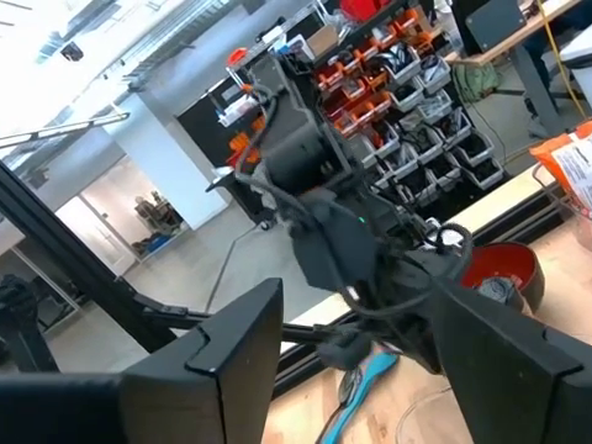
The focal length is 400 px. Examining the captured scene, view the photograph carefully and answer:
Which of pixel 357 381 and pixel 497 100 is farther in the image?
pixel 497 100

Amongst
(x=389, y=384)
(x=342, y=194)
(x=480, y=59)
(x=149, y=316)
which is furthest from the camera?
(x=480, y=59)

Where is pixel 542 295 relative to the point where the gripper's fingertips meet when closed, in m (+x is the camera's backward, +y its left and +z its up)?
(-0.302, -0.247, -0.059)

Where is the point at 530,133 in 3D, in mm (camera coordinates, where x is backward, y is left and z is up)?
(-2563, -1569, 589)

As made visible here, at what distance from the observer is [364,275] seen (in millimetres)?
290

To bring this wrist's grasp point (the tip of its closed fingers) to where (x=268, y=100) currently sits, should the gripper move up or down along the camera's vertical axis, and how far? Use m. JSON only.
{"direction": "up", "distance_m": 0.152}

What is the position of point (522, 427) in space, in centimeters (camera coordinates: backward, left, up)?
(-6.4, -3.8, -3.4)

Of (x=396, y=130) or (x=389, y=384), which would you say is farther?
(x=396, y=130)

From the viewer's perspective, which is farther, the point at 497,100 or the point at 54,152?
the point at 54,152

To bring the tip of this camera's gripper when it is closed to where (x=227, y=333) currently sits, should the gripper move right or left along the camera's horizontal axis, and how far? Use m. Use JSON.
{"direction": "left", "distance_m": 0.028}

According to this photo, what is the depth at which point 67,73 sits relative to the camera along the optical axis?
4.006 metres

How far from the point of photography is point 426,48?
1933 millimetres

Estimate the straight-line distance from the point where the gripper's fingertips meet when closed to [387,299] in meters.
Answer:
0.251

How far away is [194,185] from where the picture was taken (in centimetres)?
528.5

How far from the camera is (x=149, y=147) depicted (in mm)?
5146

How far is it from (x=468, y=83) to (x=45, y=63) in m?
3.964

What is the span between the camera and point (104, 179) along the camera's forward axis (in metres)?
5.156

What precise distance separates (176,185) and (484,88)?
12.385ft

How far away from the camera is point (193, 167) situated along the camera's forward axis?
520.3 cm

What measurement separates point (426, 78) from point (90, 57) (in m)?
3.479

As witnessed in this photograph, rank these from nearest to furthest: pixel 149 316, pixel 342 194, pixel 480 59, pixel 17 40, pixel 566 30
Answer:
1. pixel 342 194
2. pixel 149 316
3. pixel 480 59
4. pixel 566 30
5. pixel 17 40

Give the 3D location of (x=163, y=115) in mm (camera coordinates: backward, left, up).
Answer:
(-4957, 1617, 1307)

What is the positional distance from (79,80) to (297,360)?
14.293 ft

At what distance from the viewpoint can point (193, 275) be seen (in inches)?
193.49

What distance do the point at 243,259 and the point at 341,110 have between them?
2.548 m

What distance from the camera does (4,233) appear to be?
4.790m

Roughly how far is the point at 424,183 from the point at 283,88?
1839mm
